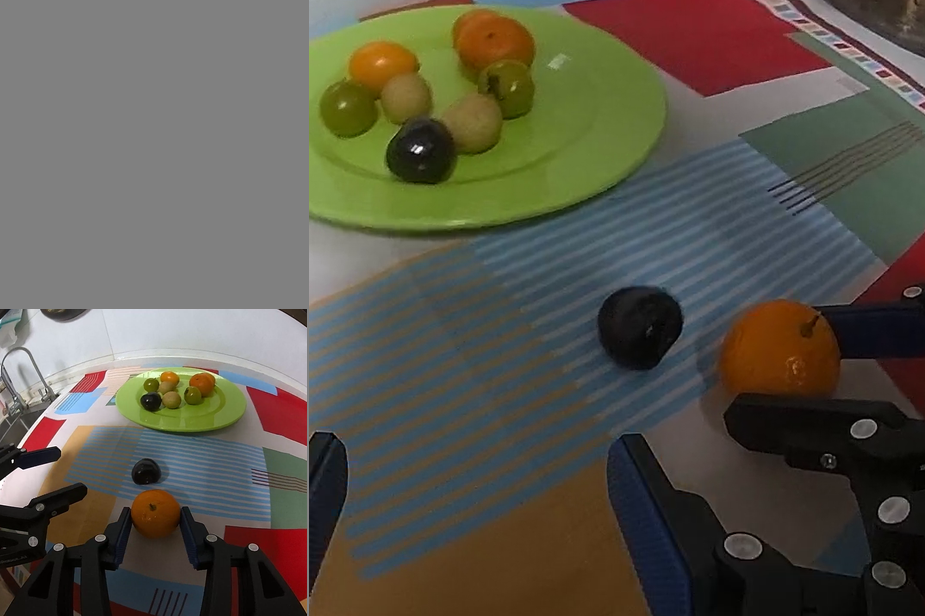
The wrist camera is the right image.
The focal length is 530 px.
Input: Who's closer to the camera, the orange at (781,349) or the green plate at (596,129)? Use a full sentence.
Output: Between the orange at (781,349) and the green plate at (596,129), the one that comes first in depth is the orange.
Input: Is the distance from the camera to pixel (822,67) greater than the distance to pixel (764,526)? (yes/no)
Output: yes
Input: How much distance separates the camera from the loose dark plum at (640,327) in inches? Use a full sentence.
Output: The loose dark plum at (640,327) has a depth from the camera of 6.5 inches.
